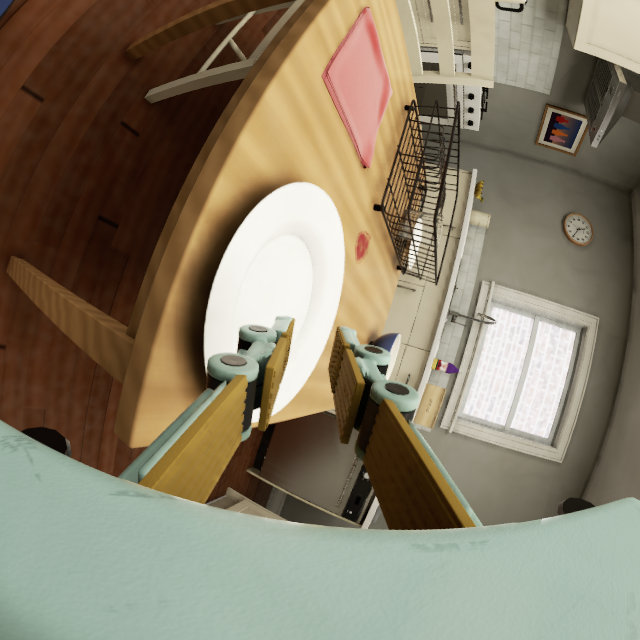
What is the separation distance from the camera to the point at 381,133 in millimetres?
511

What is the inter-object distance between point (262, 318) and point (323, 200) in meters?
0.15

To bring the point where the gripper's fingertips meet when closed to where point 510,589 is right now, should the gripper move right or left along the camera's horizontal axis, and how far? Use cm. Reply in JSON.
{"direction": "right", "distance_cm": 2.4}

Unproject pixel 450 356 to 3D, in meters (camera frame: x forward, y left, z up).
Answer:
(2.276, -0.987, -0.276)

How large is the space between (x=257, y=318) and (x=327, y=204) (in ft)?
0.50

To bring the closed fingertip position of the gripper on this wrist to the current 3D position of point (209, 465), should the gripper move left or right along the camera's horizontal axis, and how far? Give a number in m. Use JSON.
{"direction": "left", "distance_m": 0.028}

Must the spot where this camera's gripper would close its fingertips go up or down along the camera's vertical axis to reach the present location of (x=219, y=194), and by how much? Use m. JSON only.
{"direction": "up", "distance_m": 0.122}

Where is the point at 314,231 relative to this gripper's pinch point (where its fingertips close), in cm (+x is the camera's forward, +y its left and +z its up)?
(16.0, 0.1, 12.4)

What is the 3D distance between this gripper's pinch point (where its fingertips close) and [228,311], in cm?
9.5

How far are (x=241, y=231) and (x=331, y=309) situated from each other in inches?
9.51

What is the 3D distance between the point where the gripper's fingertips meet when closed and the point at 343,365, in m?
0.04

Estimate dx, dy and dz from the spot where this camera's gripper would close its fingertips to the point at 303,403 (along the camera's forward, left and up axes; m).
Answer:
(0.329, 0.023, -0.119)

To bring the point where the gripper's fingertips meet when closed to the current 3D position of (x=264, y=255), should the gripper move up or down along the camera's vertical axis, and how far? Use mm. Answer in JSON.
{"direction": "up", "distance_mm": 85}

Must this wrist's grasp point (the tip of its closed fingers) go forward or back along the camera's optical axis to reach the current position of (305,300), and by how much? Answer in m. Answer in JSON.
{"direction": "forward", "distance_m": 0.215}

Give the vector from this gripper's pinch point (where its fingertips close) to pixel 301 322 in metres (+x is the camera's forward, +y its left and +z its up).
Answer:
(0.223, 0.019, 0.019)

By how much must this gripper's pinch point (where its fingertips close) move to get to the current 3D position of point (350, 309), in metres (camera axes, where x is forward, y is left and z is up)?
(0.416, -0.064, 0.042)

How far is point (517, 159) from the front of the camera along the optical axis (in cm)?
232.0

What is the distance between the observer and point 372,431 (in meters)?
0.12

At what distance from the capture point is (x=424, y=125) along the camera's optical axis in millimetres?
2519

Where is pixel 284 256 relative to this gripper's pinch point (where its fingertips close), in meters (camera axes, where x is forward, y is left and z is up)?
(0.140, 0.033, 0.090)
